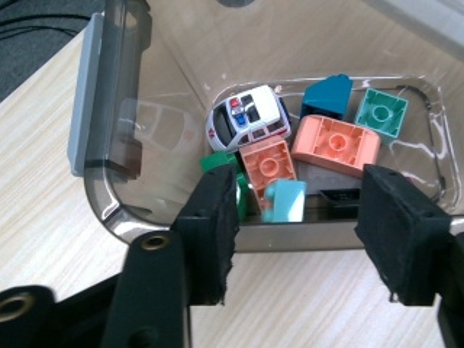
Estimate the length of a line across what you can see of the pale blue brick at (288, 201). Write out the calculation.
Real span ~ 2.8 cm
Endpoints: (265, 199), (304, 203)
Span in pixels = sqrt((304 - 265)**2 + (203 - 199)**2) = 39 px
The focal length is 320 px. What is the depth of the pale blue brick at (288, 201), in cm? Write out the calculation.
Depth = focal length * real span / span in pixels = 320 * 2.8 / 39 = 23.0 cm
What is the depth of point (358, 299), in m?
0.226
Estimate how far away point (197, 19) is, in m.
0.296
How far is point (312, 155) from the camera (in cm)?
22.9
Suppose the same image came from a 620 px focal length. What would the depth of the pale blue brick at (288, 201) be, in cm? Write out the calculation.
Depth = focal length * real span / span in pixels = 620 * 2.8 / 39 = 44.5 cm
